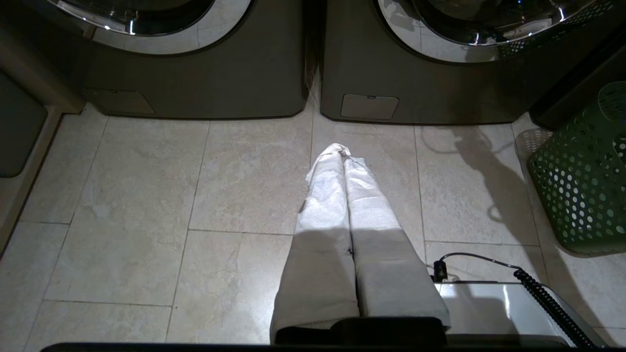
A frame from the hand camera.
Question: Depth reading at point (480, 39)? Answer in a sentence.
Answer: Point (480, 39) sits about 72.5 cm away.

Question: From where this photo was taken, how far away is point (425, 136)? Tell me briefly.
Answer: 105.7 cm or so.

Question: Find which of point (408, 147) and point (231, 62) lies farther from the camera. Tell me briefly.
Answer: Looks like point (408, 147).

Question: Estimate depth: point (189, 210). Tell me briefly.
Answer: Maybe 94.3 cm.

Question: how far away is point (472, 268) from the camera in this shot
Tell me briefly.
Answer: Approximately 88.2 cm.

